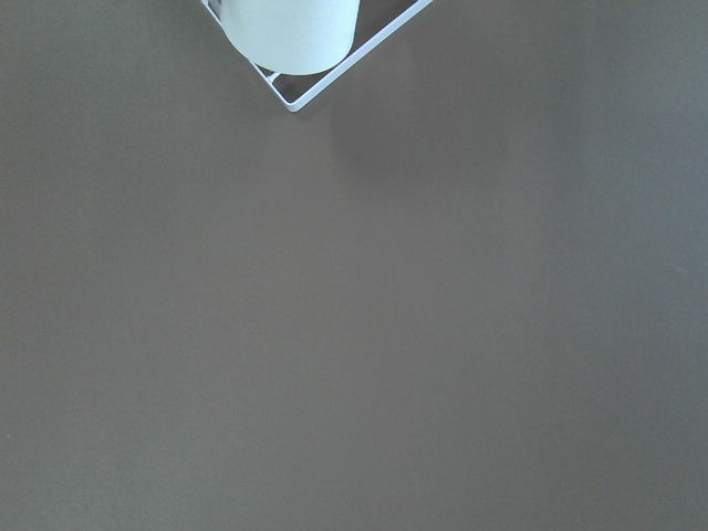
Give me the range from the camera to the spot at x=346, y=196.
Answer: 37.5 cm
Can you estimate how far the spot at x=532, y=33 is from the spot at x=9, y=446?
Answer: 48.8 cm
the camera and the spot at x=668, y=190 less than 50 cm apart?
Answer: yep
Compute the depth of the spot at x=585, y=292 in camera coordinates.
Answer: 36.6 cm
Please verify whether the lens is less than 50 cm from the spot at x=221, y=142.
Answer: yep
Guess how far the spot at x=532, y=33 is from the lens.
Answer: 37.6 cm
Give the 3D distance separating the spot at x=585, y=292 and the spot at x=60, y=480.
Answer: 40.2 cm
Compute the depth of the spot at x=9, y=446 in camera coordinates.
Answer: 37.5 cm
